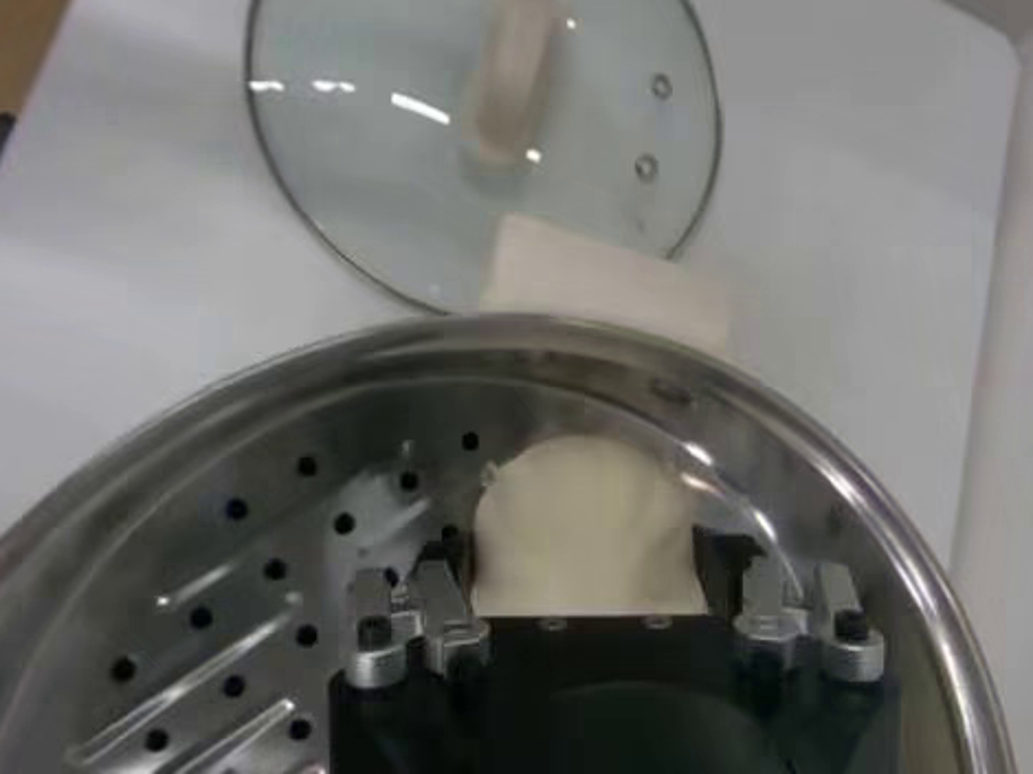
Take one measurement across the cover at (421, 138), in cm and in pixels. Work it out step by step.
Physical span: about 27.9 cm
Endpoints: (260, 138), (717, 138)
Apparent span = 717 - 260 = 457 px
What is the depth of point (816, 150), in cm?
49.7
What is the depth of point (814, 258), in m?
0.48
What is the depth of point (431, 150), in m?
0.42
